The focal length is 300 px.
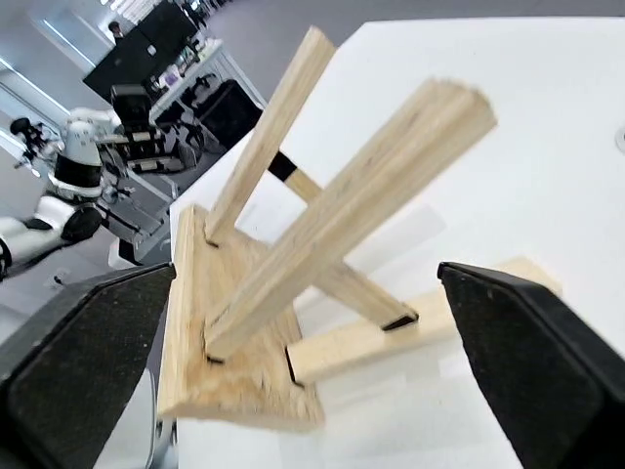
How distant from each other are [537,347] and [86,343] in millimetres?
98

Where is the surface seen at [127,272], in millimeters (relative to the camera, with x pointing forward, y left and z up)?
(80, 49, -5)

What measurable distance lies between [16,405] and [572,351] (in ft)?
0.335

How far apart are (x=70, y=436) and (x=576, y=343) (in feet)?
0.331

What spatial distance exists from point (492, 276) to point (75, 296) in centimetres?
9.6

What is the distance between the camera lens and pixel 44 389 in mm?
54

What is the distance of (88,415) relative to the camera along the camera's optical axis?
0.064 m

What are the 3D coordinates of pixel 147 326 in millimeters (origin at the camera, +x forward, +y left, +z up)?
(84, 45, -21)

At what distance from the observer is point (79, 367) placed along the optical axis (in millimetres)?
61

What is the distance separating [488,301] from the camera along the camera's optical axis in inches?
2.74

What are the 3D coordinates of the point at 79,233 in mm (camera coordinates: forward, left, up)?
(480, 369, 34)

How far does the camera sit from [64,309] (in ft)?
0.201

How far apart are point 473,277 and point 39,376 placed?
0.098m

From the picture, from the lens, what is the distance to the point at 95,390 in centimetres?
6.6

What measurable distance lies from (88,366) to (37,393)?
11 millimetres

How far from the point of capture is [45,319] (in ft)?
0.198

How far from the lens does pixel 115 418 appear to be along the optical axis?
0.073 m

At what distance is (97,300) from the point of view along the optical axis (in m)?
0.065
